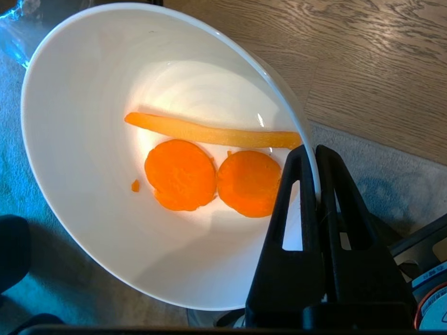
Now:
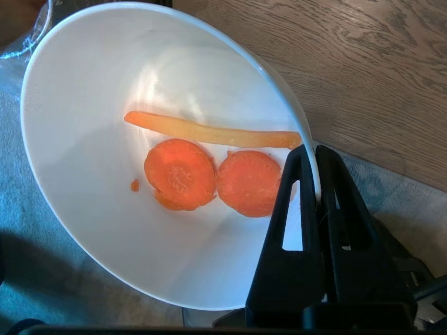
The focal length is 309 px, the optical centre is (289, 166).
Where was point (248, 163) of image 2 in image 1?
moved
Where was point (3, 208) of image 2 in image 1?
[32, 198]
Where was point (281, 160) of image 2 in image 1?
moved
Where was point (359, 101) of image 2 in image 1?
[331, 71]
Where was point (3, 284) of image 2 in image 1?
[27, 275]
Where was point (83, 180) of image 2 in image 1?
moved
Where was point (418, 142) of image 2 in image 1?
[396, 108]
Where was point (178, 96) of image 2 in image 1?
moved
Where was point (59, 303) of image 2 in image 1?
[72, 297]
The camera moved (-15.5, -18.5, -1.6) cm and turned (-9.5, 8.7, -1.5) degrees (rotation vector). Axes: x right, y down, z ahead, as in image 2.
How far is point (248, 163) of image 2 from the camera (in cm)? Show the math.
Match in image 1: it moved, so can't triangulate
Depth by eye ≈ 14.0 cm
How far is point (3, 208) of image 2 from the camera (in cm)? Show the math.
Match in image 1: (32, 198)
Lens distortion: too large to triangulate
Depth by eye ≈ 83.9 cm
